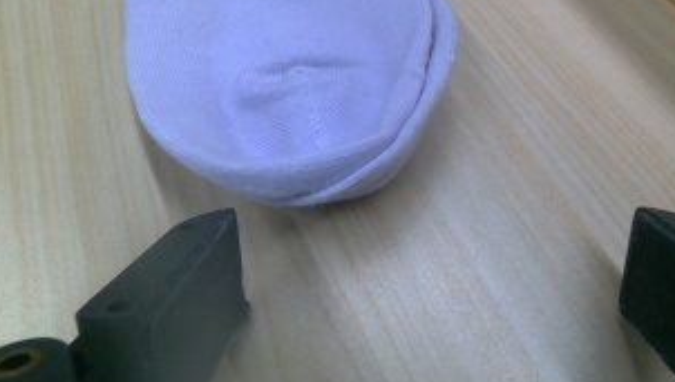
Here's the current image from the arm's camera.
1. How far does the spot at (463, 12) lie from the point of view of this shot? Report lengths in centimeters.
Approximately 14.5 centimeters.
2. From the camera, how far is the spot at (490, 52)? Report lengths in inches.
Approximately 5.3 inches.
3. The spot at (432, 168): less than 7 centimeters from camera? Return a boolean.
False
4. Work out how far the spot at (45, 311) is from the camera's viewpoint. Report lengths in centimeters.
Approximately 11.0 centimeters.
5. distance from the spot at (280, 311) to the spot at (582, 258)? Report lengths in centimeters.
Approximately 6.7 centimeters.
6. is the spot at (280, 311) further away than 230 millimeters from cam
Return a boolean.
False
